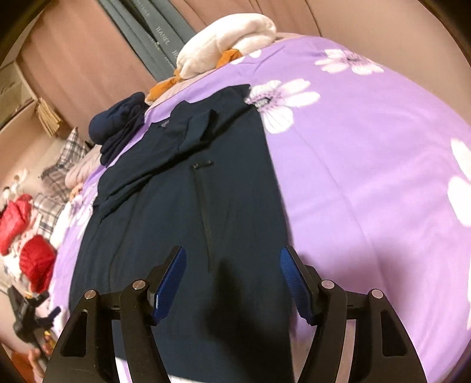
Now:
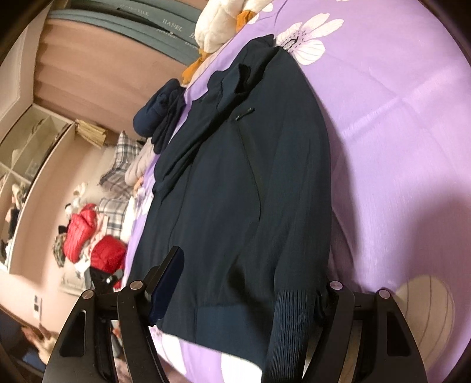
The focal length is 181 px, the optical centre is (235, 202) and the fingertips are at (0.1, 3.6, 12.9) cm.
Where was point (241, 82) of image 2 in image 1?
[207, 129]
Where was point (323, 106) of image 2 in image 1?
[276, 182]
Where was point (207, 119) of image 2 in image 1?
[165, 154]
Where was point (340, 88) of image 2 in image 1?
[295, 168]
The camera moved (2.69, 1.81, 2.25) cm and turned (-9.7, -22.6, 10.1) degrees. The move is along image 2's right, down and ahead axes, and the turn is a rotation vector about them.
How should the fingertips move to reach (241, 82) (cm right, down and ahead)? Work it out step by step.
Same point in image 1: (207, 129)
Lens distortion: too large to triangulate
Depth ≈ 24.1 cm
Right of the camera ≈ 1.0 cm
Down from the camera ≈ -18.8 cm
Offset = (right, down, depth) − fingertips = (1.0, -18.8, 24.1) − (0.1, 3.6, 12.9) = (0.9, -22.4, 11.2) cm
Would closing now pinch that exact spot? no
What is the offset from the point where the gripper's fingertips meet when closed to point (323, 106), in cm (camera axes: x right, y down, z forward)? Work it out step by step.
Same point in image 1: (276, 182)
Lens distortion: too large to triangulate
Depth ≈ 12.4 cm
Right of the camera ≈ 7.4 cm
Down from the camera ≈ -8.0 cm
Offset = (right, down, depth) − fingertips = (7.4, -8.0, 12.4) − (0.1, 3.6, 12.9) = (7.3, -11.6, -0.5) cm
Would closing now pinch that exact spot? no
